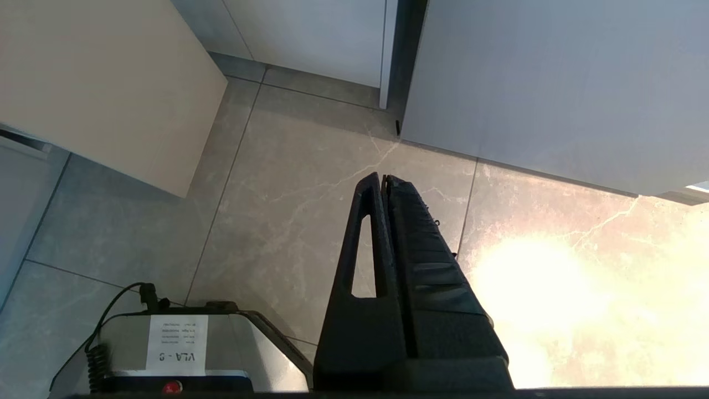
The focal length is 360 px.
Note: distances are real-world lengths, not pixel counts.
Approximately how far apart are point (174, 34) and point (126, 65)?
126 millimetres

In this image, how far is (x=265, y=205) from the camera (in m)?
0.867

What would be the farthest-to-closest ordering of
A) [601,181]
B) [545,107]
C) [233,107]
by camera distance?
1. [233,107]
2. [601,181]
3. [545,107]

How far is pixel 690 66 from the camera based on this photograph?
446 millimetres

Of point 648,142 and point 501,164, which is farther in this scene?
point 501,164

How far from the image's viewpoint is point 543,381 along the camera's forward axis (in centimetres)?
78.2

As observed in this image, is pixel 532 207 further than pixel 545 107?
Yes

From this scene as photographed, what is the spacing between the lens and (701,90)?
48.0 cm

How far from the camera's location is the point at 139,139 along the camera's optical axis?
62.3 centimetres

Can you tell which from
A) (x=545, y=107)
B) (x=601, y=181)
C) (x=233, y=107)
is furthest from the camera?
(x=233, y=107)

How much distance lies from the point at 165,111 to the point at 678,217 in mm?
1166

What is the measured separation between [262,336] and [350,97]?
1.972 feet

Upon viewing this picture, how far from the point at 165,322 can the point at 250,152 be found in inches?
17.49

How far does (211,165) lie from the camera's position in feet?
2.902

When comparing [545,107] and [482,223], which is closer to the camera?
[545,107]

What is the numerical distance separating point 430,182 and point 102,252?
32.20 inches

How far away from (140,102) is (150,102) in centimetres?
2.2

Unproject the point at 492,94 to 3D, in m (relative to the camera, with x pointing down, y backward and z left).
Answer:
(-0.181, -0.597, -0.231)

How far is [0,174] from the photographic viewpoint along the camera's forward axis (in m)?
0.722

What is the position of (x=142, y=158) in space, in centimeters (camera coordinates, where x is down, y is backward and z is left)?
(-7.8, -64.4, 38.9)

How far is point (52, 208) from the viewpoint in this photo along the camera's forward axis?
877 mm

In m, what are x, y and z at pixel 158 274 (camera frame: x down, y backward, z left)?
(0.176, -0.848, 0.473)

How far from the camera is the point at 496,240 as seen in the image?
32.65 inches
